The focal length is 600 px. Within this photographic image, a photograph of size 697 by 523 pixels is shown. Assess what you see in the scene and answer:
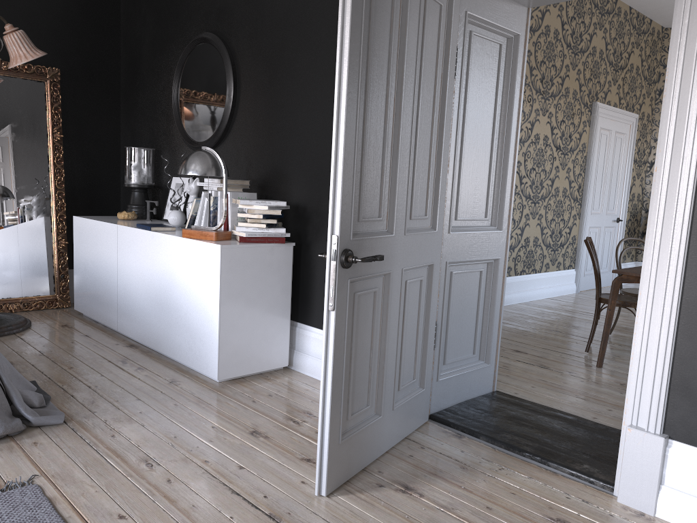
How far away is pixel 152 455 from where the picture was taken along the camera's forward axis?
2.77m

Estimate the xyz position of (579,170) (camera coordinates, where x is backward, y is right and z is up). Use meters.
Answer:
(-7.90, 3.02, 1.35)

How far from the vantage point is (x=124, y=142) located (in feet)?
19.6

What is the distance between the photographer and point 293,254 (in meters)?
4.02

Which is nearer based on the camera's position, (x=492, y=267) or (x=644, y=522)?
(x=644, y=522)

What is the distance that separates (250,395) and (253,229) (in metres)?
1.04

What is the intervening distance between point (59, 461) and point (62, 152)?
3.74 meters

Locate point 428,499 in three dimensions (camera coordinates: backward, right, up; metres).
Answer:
(-2.52, 0.33, -0.94)

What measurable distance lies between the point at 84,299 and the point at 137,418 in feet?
7.90

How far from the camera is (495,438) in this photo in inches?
123

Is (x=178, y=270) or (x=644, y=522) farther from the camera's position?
(x=178, y=270)

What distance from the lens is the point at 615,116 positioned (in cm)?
832

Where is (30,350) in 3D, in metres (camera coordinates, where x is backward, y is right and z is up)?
(-4.28, -2.25, -0.54)

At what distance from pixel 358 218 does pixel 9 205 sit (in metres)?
4.15

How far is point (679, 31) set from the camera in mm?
2338

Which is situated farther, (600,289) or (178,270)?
(600,289)

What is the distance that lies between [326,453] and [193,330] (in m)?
1.74

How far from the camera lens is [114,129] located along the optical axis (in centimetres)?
597

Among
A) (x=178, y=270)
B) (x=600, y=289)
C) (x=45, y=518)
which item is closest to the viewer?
(x=45, y=518)

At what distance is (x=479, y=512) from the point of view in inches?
95.9

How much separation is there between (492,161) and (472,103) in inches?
15.1

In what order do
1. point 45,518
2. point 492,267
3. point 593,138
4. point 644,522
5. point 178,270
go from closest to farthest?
point 45,518 < point 644,522 < point 492,267 < point 178,270 < point 593,138

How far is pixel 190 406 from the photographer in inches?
133
